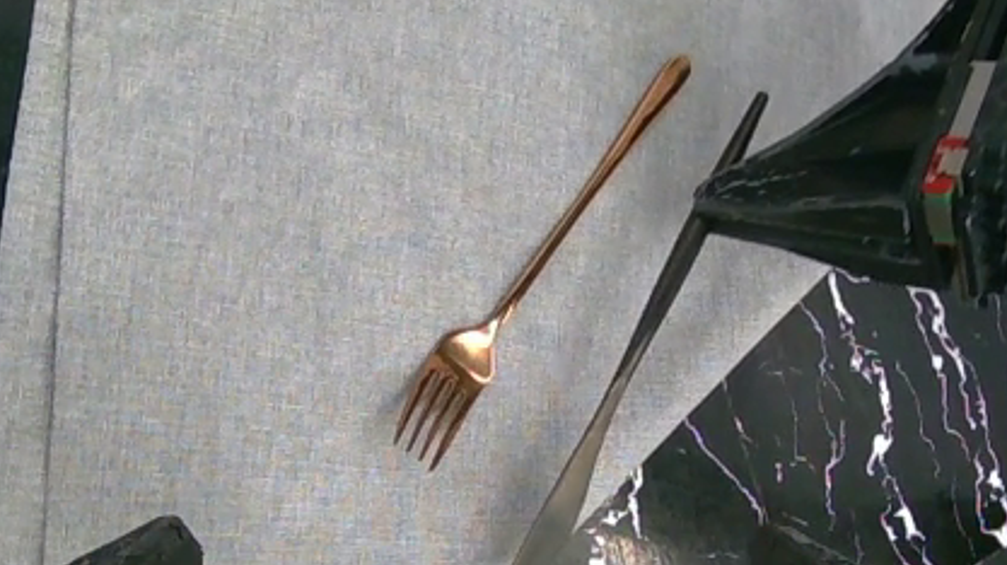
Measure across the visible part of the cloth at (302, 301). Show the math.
Physical size ≈ 21.9 cm
Edge pixels: (24, 97), (549, 483)
Size in the image = sqrt((549 - 24)^2 + (483 - 97)^2) = 652 px
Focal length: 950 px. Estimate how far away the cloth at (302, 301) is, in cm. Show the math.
Depth = focal length * physical size / size in the image = 950 * 21.9 / 652 = 31.9 cm
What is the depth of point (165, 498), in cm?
30.2
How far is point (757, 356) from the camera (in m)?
0.409
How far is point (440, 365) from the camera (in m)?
0.342
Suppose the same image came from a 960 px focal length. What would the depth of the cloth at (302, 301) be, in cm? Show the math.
Depth = focal length * physical size / size in the image = 960 * 21.9 / 652 = 32.2 cm
